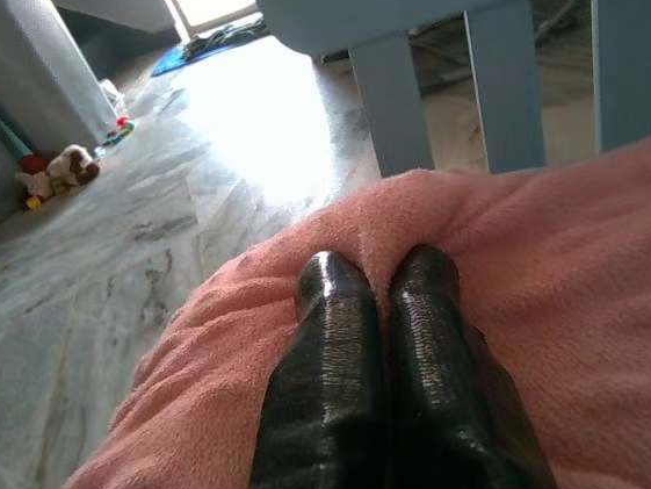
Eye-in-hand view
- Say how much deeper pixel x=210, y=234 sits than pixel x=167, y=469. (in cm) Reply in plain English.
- The gap is 101.1 centimetres.
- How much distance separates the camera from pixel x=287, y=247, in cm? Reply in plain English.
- The camera is 12.7 centimetres from pixel x=287, y=247.
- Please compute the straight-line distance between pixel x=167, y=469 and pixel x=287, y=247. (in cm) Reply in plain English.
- Approximately 6.2 centimetres.
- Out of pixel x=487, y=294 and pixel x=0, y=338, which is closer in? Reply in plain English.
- Pixel x=487, y=294 is in front.
